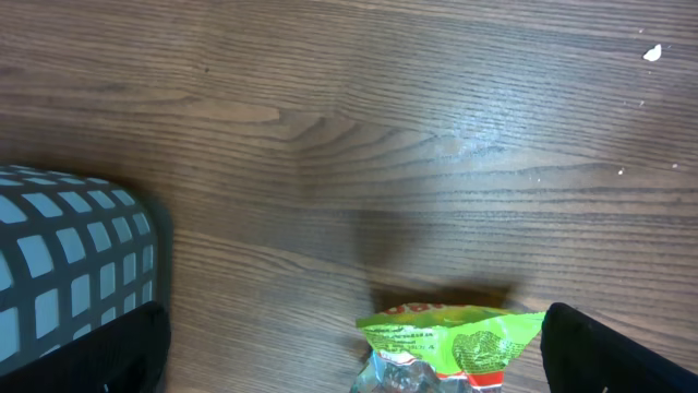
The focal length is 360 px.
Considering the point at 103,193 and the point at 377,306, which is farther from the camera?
the point at 377,306

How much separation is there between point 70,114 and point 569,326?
1.362 feet

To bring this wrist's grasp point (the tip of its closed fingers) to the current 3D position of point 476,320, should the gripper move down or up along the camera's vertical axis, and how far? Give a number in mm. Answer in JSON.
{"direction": "down", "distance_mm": 54}

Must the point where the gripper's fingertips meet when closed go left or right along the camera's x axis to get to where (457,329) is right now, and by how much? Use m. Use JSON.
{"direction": "right", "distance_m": 0.077}

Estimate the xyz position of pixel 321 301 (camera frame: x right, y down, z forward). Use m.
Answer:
(-0.027, 0.095, 0.324)

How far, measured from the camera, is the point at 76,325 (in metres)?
0.209

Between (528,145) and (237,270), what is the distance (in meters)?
0.275

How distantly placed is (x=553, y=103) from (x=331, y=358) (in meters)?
0.291

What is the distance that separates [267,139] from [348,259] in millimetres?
127

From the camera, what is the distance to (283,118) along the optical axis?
0.305 m

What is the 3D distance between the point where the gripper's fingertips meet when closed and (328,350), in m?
0.260

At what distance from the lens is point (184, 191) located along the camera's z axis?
1.068 ft

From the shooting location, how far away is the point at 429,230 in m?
0.302

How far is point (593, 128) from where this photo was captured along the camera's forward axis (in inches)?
10.80

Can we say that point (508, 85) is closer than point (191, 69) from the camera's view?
Yes

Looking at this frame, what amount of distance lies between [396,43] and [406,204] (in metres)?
0.132

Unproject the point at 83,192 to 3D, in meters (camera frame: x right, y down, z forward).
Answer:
(-0.186, -0.003, 0.244)

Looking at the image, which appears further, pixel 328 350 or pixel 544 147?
pixel 328 350

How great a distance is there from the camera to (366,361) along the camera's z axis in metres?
0.316

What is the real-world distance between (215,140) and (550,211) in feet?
0.956

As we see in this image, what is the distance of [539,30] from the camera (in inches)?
10.61

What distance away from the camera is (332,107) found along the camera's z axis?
0.978ft

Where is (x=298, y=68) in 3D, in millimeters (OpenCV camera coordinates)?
(-44, -108, 297)

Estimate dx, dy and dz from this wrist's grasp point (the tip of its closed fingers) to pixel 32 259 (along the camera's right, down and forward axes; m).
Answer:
(-0.164, -0.002, 0.086)

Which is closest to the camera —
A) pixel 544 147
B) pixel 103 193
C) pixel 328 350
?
pixel 103 193

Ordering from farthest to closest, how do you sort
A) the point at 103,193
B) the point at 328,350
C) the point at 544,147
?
the point at 328,350
the point at 544,147
the point at 103,193

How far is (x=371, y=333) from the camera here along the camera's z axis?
26.0cm
